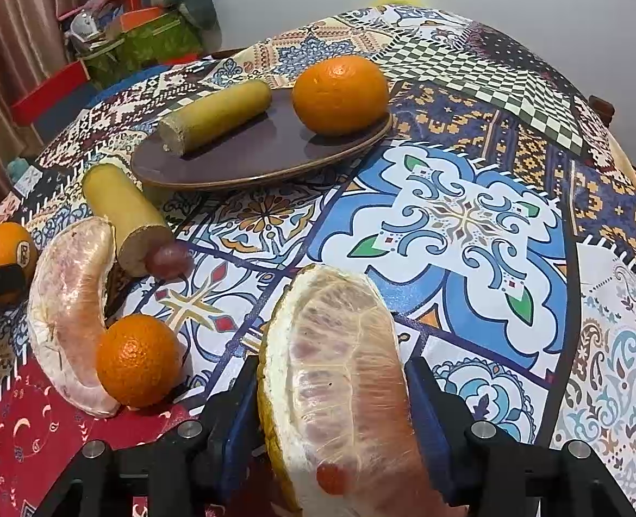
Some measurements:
Is point (x=503, y=330) at a shallower depth than point (x=176, y=38)? Answer: Yep.
Depth reading at point (x=442, y=244)? Answer: 150 mm.
Of the two, point (x=447, y=142) and point (x=86, y=91), which one is farther back? Answer: Point (x=86, y=91).
Does point (x=466, y=344) appear deeper in the image than point (x=319, y=392)? Answer: Yep.
How far does point (x=176, y=38) sit from point (x=86, y=91)? Answer: 670 mm.
